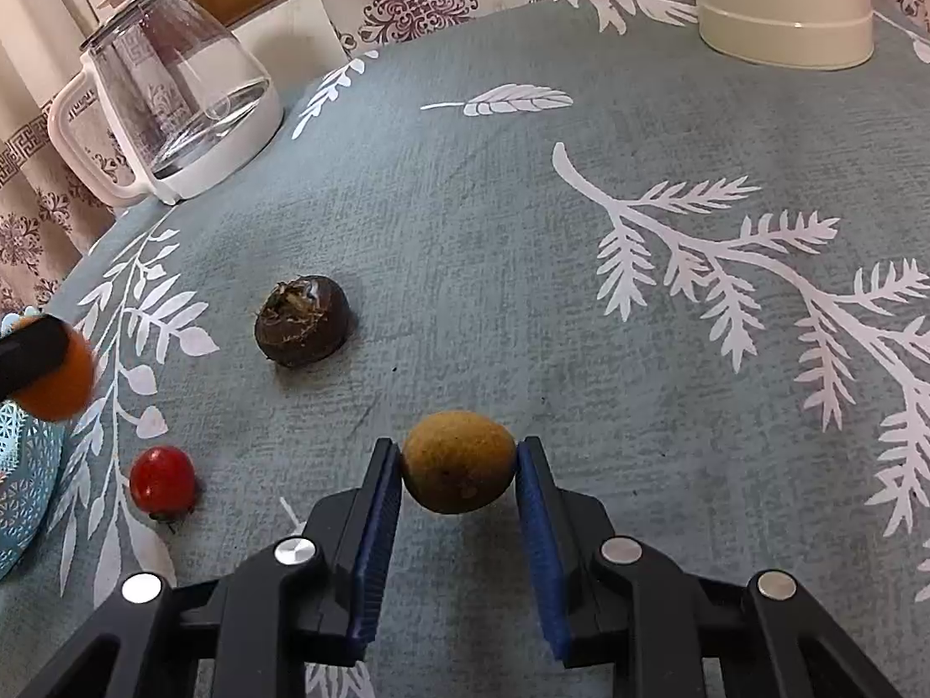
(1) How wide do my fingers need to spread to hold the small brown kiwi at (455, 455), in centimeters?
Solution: 2.6 centimeters
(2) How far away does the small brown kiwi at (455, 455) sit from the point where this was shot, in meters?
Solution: 0.111 meters
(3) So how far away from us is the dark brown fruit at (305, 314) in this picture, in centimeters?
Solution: 19.3 centimeters
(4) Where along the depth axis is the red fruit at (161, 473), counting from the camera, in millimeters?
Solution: 165 millimeters
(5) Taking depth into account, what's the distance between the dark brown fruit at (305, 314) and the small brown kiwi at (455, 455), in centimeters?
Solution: 10.5 centimeters
